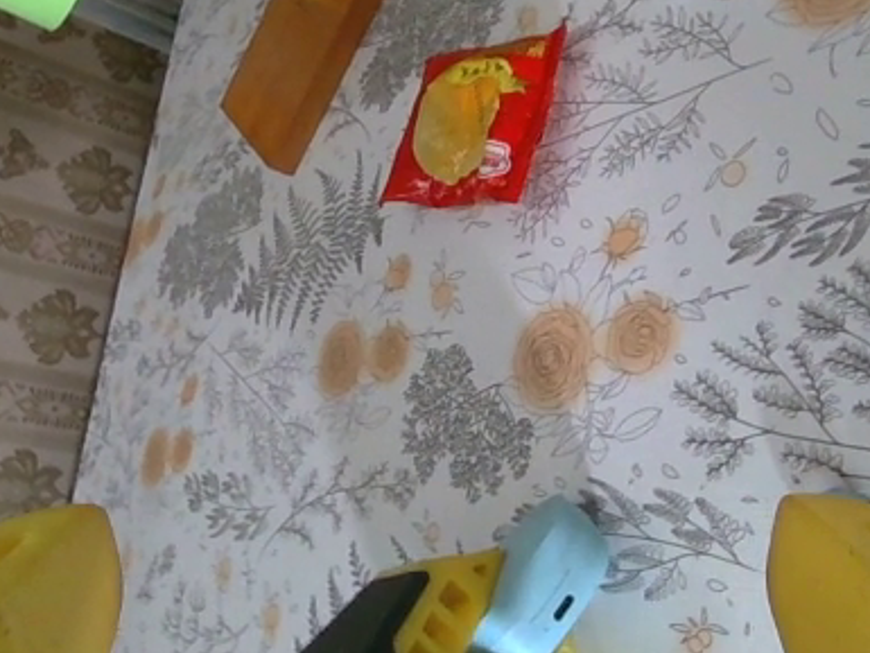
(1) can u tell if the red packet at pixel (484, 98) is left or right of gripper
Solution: right
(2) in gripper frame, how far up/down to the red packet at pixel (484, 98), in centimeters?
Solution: down 5.0 centimeters
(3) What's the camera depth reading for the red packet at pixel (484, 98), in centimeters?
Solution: 39.3 centimeters
